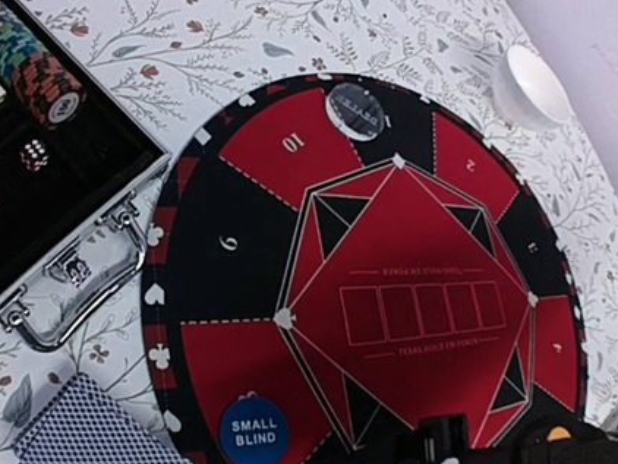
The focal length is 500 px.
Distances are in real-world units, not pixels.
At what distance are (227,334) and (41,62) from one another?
0.23 metres

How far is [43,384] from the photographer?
26.2 cm

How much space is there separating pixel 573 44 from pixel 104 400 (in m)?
0.88

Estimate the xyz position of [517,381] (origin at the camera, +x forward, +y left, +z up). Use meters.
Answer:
(0.437, -0.201, -0.141)

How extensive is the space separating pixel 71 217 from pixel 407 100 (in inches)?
14.51

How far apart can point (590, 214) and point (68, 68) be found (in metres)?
0.65

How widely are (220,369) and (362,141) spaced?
0.25m

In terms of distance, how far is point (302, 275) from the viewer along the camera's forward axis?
37.3cm

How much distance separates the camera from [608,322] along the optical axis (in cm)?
55.6

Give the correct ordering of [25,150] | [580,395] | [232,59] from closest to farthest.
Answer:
1. [25,150]
2. [232,59]
3. [580,395]

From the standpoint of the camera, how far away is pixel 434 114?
52.7cm

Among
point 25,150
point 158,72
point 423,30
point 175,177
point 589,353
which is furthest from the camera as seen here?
point 423,30

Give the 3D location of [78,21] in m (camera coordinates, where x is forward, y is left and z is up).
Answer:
(0.369, 0.194, 0.182)

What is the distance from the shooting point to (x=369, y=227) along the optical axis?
1.382 feet

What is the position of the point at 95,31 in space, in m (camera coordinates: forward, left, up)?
(0.373, 0.178, 0.171)

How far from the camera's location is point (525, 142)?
604 millimetres

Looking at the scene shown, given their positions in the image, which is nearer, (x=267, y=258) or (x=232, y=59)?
(x=267, y=258)

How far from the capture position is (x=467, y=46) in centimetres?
63.5

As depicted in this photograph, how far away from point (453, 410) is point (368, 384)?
8.9cm

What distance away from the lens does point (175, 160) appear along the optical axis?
36.2 centimetres

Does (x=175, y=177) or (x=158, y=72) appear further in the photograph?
(x=158, y=72)

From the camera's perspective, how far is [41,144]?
29.7cm

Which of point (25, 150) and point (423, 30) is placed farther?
point (423, 30)
